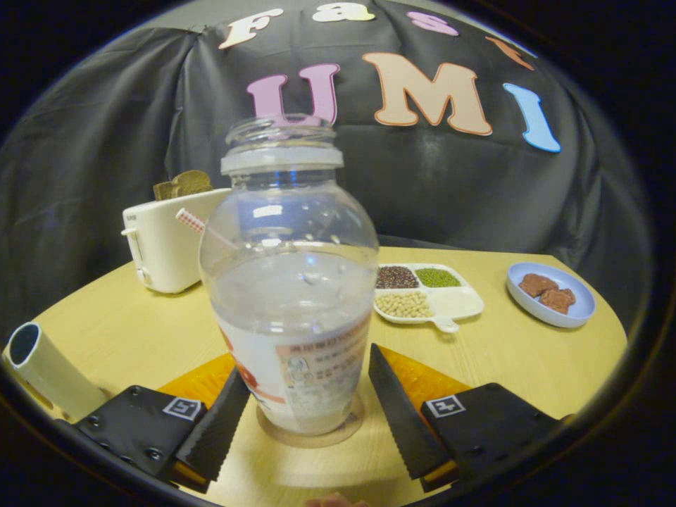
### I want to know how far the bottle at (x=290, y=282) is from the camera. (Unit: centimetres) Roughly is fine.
Roughly 6 centimetres.

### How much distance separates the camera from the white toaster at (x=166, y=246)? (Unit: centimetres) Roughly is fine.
That's 27 centimetres.

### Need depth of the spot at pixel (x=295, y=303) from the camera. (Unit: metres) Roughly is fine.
Approximately 0.06 metres.

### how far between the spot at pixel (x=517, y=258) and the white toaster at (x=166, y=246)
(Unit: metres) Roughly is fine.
Estimated: 0.67 metres.

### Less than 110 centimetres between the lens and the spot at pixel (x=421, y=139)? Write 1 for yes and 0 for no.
1

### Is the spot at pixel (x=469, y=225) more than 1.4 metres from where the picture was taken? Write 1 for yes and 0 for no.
0

